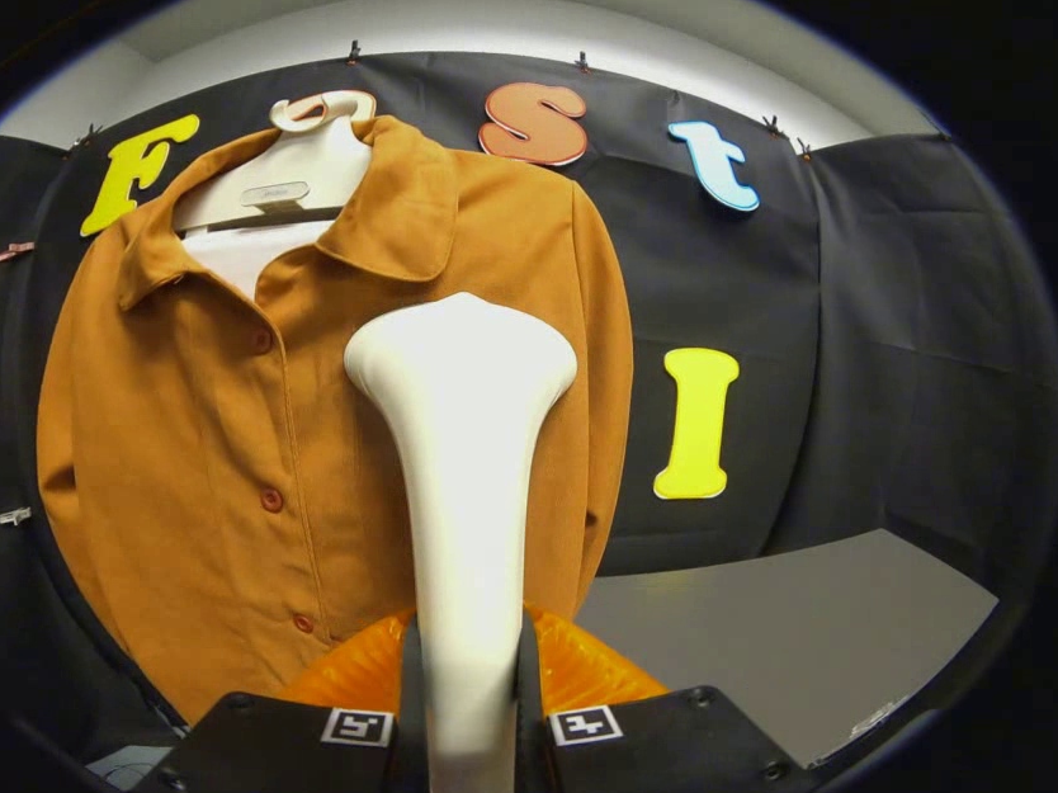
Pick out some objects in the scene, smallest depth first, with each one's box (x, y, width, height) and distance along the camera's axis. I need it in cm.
white clothes hanger: [173, 90, 201, 146], 19.6 cm
orange button jacket: [37, 115, 596, 608], 20.3 cm
yellow letter: [653, 348, 85, 152], 64.2 cm

